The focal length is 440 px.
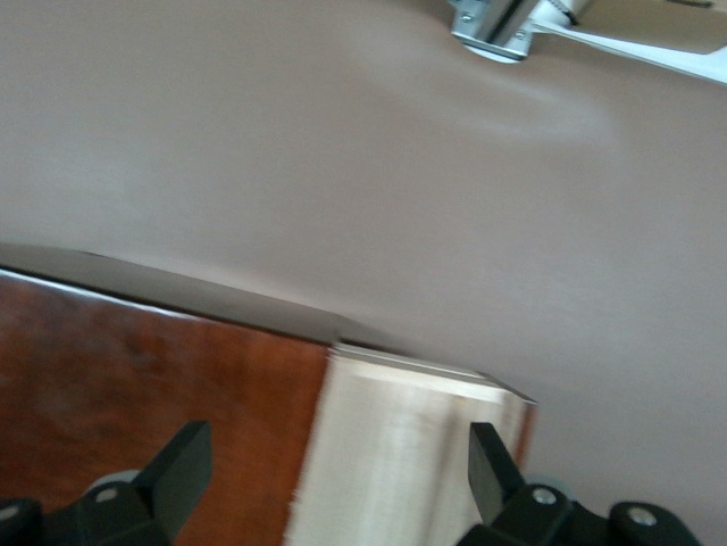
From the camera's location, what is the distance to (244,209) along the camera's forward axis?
17.39 inches

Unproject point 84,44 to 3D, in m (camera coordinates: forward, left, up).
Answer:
(0.433, 0.280, 0.231)

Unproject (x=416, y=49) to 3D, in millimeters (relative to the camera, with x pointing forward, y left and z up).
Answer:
(456, -51, 237)

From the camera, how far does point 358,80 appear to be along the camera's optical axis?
0.45m

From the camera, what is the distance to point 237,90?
0.44 metres

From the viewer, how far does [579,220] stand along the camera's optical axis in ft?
1.53

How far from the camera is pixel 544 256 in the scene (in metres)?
0.46

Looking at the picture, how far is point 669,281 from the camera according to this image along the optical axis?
473 mm

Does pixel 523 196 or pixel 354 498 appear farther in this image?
pixel 523 196

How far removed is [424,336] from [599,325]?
190mm

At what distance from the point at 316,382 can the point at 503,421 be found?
0.13 m

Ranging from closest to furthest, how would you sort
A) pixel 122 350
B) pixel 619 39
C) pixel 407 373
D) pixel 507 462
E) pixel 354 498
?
1. pixel 507 462
2. pixel 122 350
3. pixel 407 373
4. pixel 354 498
5. pixel 619 39

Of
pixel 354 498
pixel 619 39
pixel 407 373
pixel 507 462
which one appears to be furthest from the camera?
pixel 619 39

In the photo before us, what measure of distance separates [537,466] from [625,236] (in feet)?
0.86

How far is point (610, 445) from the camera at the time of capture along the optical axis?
0.47 meters

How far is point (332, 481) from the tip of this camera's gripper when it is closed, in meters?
0.18

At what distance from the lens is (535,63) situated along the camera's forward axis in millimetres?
465

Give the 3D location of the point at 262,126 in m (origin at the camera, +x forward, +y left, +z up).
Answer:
(0.444, 0.105, 0.153)

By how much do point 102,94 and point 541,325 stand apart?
0.50 metres

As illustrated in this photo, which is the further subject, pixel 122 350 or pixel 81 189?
pixel 81 189

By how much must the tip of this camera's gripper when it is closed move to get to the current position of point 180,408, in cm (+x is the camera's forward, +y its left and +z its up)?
(6.7, 8.9, -0.7)

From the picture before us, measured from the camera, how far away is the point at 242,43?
1.453 ft

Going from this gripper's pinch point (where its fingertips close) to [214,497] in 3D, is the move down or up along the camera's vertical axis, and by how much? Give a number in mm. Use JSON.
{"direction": "down", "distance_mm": 55}

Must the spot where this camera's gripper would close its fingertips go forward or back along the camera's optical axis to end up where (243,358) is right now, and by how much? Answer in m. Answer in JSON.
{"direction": "forward", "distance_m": 0.070}

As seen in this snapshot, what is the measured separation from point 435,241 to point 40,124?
1.342ft

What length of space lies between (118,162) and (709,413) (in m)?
0.67

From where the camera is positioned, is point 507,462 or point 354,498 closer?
point 507,462
